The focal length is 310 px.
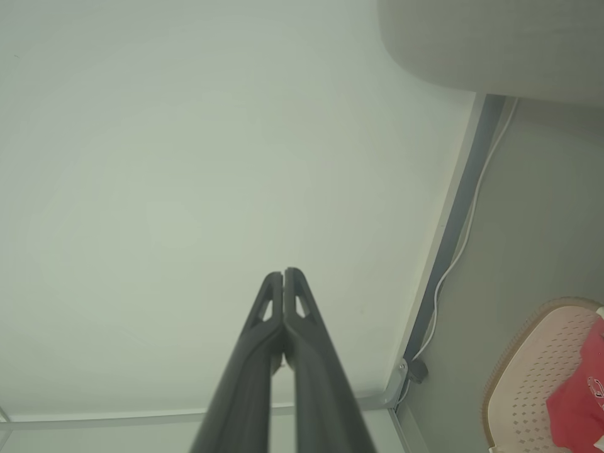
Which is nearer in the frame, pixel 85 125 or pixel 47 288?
pixel 85 125

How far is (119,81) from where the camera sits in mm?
542

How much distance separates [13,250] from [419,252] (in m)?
0.938

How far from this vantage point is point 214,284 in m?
0.732

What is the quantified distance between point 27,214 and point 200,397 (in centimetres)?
65.1

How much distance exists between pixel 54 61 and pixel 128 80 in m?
0.121

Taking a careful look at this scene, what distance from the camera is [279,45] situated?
0.570 meters

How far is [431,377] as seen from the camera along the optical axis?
34.41 inches

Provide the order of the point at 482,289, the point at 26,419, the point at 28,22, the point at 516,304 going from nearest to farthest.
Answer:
the point at 28,22 → the point at 516,304 → the point at 482,289 → the point at 26,419

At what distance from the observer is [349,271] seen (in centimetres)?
78.5

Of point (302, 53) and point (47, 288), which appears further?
point (47, 288)

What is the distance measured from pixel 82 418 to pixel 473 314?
112.5cm

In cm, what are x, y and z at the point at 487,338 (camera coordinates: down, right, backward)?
(24.3, 40.2, -67.5)

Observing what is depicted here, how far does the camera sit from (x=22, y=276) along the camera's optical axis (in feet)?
2.115

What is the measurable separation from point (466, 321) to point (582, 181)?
0.385 m

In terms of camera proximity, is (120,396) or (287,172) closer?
(287,172)

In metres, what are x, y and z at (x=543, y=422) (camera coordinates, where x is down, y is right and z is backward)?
(0.306, 0.379, -0.471)

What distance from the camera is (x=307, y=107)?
0.619m

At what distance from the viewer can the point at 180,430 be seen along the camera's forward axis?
87.3 cm

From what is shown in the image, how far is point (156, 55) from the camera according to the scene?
1.765 ft

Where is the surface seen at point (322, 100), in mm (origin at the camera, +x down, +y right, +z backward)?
(-241, 37, -619)

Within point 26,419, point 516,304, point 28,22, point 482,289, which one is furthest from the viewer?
point 26,419

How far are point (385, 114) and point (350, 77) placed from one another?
102 mm
